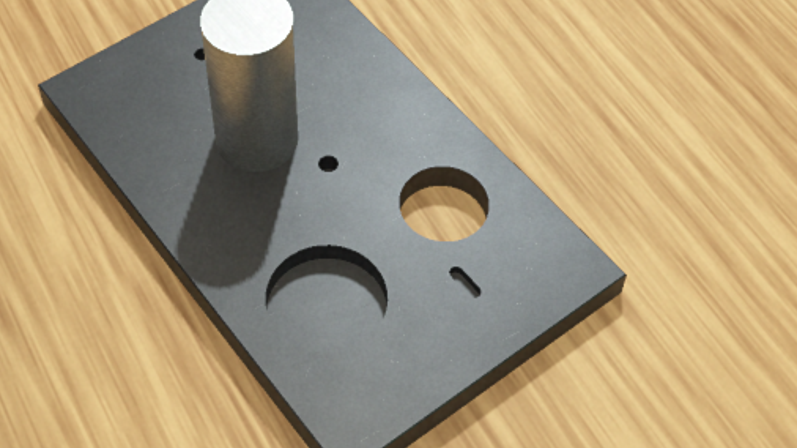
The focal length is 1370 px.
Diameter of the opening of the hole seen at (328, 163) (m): 0.007 meters
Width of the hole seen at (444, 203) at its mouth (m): 0.029 meters
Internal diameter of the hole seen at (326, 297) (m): 0.037 meters
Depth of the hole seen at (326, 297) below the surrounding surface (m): 0.008 meters
